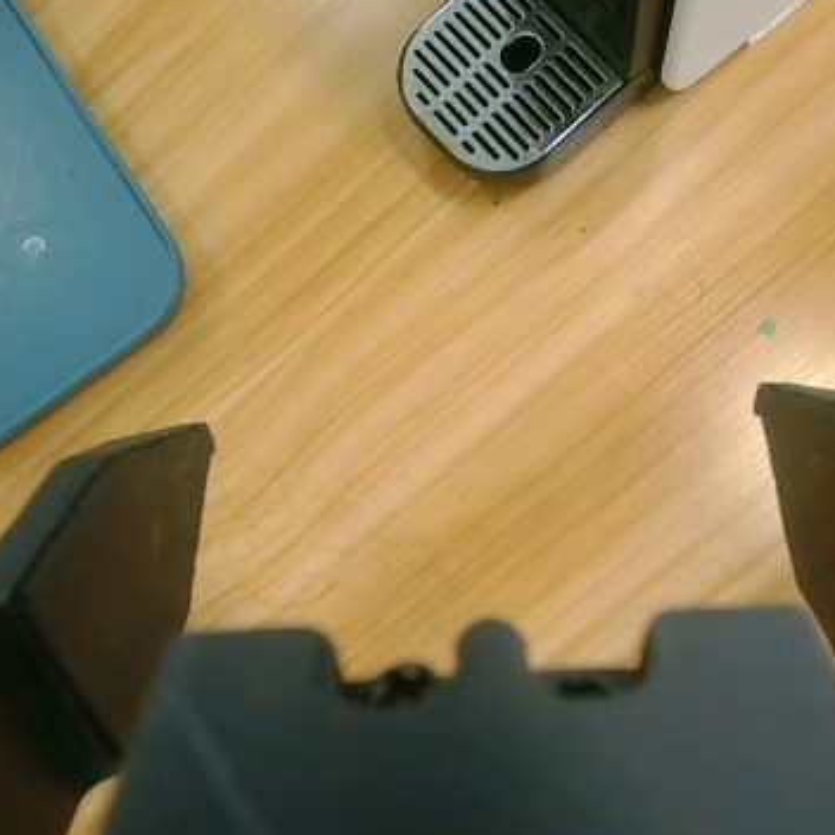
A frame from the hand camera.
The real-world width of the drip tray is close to 83 mm.
